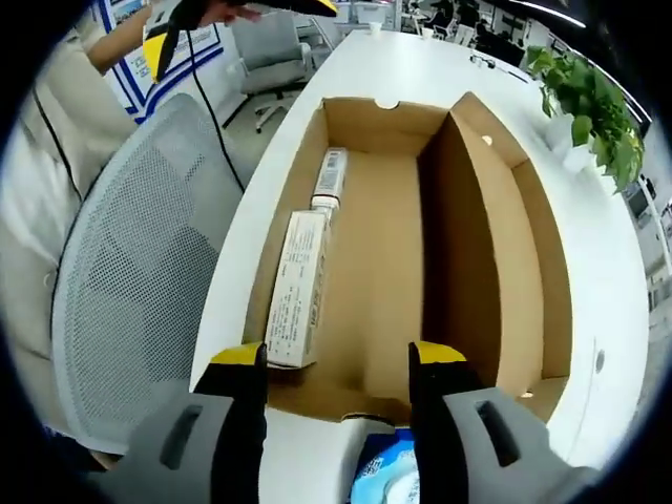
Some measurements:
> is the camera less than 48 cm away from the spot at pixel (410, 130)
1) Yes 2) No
1) Yes
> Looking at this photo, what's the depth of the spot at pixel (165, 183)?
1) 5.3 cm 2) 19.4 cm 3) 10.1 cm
2) 19.4 cm
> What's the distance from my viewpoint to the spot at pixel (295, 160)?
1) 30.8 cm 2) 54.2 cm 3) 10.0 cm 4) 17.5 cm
4) 17.5 cm
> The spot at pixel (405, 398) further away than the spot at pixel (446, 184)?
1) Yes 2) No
2) No
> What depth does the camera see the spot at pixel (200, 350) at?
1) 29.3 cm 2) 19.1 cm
2) 19.1 cm
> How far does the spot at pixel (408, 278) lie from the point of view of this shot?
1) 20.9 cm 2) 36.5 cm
1) 20.9 cm
